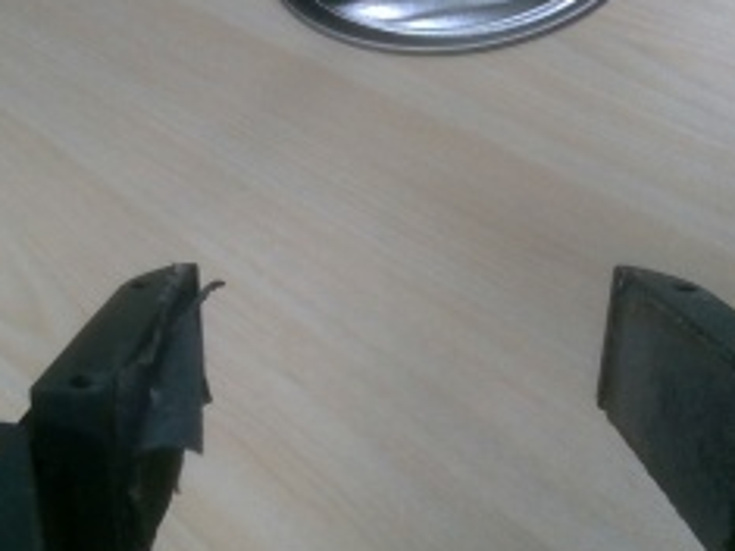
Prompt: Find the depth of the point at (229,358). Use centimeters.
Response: 18.4 centimeters from the camera.

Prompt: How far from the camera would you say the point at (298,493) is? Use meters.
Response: Estimated at 0.163 meters.

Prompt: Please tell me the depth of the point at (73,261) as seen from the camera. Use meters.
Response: 0.208 meters, roughly.

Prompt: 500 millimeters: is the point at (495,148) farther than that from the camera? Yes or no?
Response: no

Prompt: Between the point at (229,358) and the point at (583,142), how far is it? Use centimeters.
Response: Estimated: 12.4 centimeters.

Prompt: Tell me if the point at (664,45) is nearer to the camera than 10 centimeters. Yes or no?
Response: no

